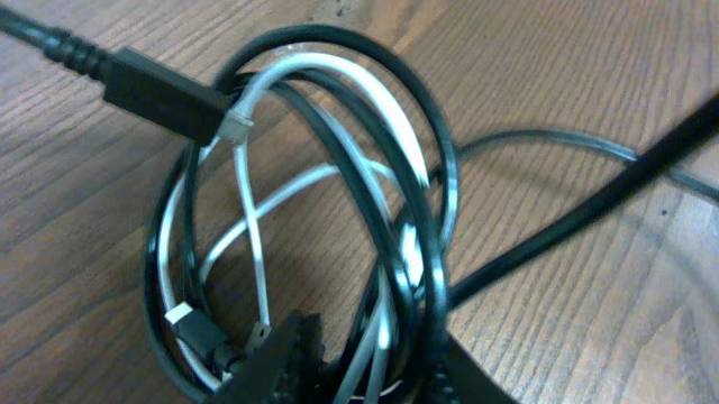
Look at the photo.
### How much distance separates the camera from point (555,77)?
Approximately 213 millimetres.

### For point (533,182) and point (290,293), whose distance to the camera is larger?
Point (533,182).

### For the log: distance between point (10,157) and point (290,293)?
Approximately 131 millimetres.

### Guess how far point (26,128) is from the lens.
Approximately 157 millimetres.

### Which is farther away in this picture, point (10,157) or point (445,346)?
Point (10,157).

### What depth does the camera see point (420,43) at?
Approximately 210 millimetres.

